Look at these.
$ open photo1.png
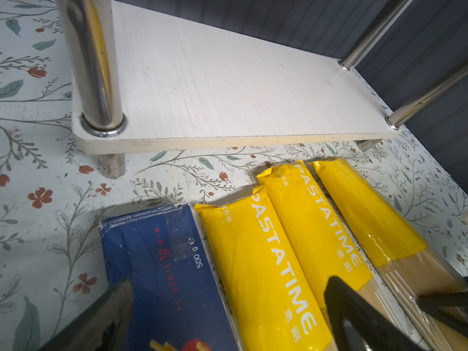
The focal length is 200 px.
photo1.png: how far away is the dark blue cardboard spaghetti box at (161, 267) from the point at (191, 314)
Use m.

about 0.037 metres

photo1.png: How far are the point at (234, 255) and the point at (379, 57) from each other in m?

about 0.841 metres

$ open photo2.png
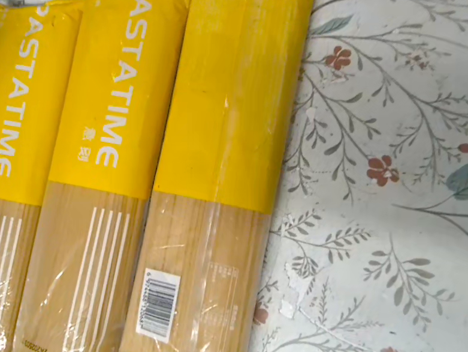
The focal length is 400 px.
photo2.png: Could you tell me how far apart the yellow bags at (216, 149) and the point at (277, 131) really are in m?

about 0.039 metres

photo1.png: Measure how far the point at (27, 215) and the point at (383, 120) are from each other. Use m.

about 0.508 metres

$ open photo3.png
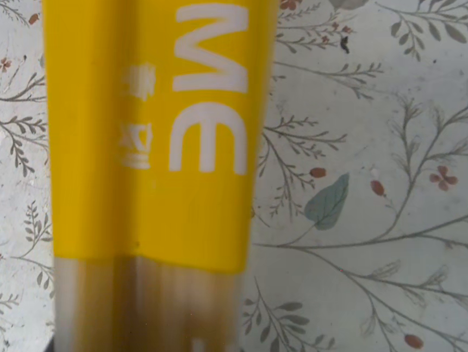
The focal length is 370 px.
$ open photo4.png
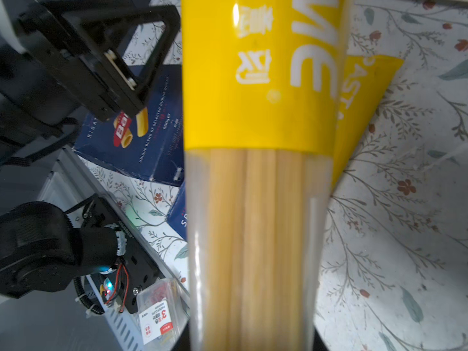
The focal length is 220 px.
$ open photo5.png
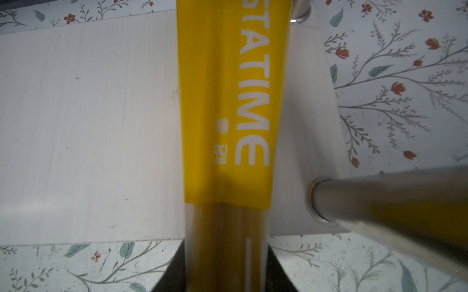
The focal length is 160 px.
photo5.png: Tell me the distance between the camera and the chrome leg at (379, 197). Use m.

about 0.063 metres

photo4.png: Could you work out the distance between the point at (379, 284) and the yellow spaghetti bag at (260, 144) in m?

about 0.206 metres

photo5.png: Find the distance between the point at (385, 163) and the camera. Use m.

about 0.178 metres

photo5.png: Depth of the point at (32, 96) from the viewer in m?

about 0.158 metres

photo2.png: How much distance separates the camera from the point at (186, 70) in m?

about 0.268 metres

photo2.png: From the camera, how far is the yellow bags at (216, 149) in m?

about 0.253 metres

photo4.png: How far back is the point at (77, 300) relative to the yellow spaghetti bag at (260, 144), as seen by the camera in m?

about 0.324 metres

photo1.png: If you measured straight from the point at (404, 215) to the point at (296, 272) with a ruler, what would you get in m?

about 0.297 metres

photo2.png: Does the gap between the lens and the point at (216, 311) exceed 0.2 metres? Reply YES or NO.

YES

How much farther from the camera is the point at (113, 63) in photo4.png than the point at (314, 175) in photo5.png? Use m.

0.032 metres

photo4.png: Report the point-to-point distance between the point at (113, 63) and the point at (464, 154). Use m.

about 0.290 metres

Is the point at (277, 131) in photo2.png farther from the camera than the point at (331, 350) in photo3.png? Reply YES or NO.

YES

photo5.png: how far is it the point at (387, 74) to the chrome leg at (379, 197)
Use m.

about 0.216 metres

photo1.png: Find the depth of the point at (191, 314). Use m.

about 0.133 metres

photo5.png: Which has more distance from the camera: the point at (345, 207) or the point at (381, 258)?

the point at (381, 258)

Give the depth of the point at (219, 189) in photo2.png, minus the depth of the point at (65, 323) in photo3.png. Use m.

0.179 metres

